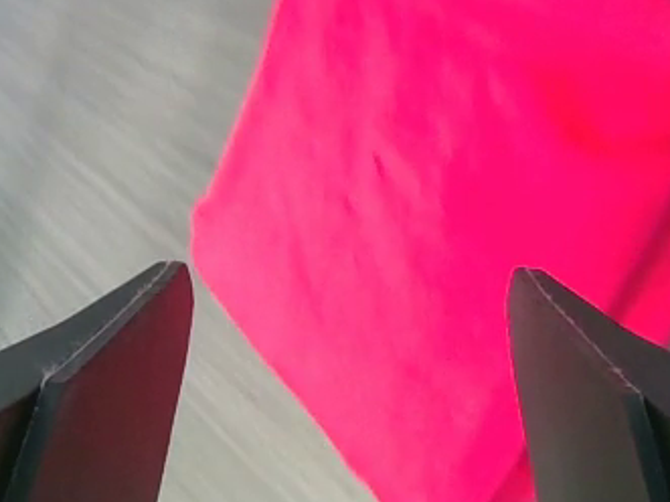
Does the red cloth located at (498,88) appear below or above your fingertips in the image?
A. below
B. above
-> B
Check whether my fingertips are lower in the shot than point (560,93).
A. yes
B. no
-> A
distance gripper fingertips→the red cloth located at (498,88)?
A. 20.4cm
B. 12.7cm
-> B
